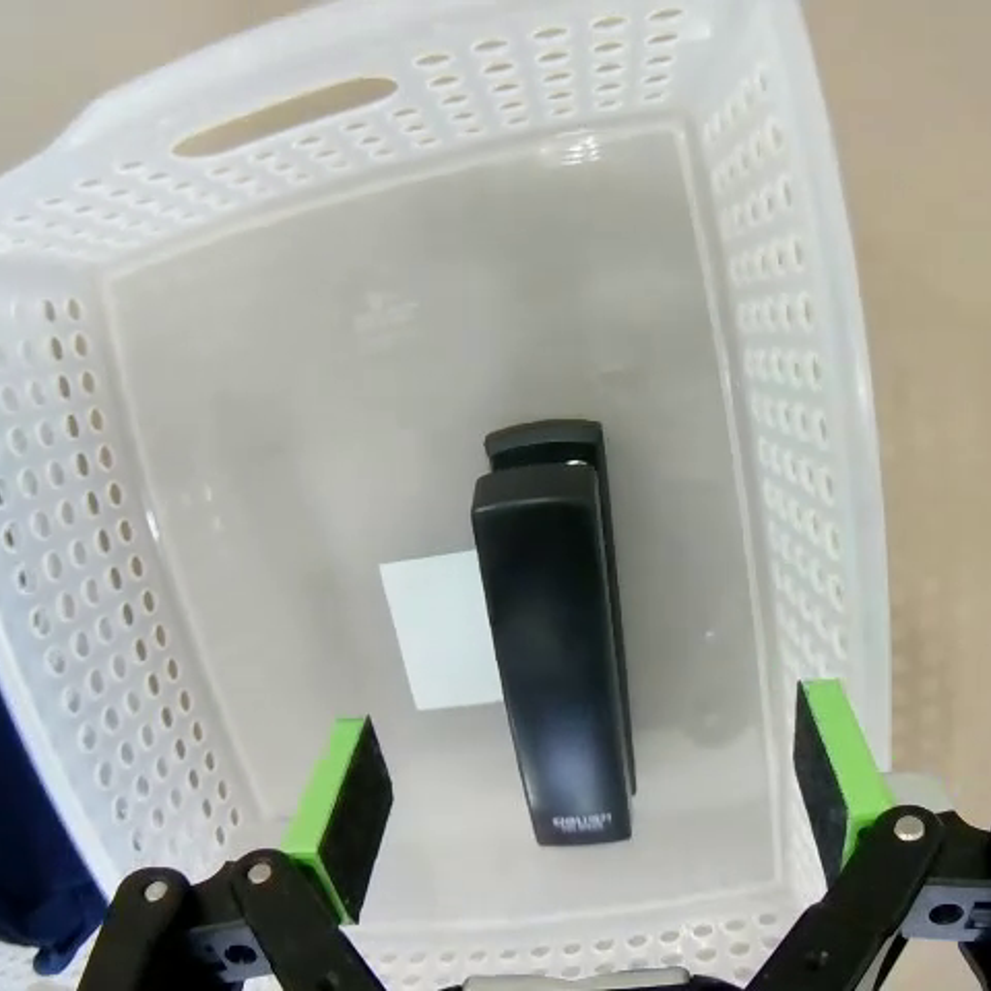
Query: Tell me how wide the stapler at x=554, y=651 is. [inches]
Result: About 1.2 inches.
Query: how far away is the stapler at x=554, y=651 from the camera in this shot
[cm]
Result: Maybe 17.9 centimetres.
